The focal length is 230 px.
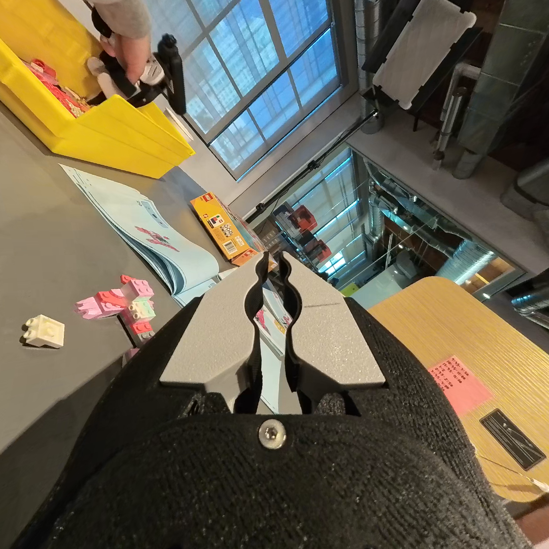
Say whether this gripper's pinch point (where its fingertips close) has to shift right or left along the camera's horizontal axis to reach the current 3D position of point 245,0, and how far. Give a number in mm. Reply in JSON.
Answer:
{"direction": "left", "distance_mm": 283}

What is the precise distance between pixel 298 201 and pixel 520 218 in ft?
10.740

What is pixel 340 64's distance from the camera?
3.044 metres

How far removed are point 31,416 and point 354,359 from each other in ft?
0.513

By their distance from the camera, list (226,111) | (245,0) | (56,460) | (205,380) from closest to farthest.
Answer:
(205,380), (56,460), (245,0), (226,111)

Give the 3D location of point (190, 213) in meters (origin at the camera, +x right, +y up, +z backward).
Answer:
(-0.199, 0.144, -0.544)

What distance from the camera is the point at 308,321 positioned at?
8.5 cm

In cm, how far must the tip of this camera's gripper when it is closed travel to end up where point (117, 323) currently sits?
14.2

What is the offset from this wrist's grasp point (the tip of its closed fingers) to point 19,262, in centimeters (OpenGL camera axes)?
(-17.3, -0.5, -0.3)

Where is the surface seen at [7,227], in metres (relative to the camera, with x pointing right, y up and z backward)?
(-0.191, 0.033, -0.165)

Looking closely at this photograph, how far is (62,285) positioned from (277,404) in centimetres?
27.1

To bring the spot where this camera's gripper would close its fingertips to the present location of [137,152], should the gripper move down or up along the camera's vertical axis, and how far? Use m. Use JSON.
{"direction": "up", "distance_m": 0.179}

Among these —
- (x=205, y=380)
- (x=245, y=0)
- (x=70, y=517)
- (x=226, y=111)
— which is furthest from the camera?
(x=226, y=111)

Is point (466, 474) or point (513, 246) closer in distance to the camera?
point (466, 474)

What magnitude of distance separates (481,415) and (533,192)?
9.302 ft

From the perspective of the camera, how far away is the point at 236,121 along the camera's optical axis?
3027 mm

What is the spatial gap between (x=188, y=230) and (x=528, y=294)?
3.654 metres

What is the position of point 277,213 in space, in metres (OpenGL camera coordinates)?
(0.057, 1.062, -4.025)

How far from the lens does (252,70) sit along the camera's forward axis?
269.8 centimetres

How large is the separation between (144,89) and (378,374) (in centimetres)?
58.2

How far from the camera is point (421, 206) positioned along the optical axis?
346.8 cm

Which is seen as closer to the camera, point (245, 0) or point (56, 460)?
point (56, 460)

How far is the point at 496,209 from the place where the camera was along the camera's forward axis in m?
2.442

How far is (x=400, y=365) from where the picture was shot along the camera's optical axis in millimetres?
69

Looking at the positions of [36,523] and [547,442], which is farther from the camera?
[547,442]

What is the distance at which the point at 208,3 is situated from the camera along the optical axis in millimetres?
2122

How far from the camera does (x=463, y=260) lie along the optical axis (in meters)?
3.733
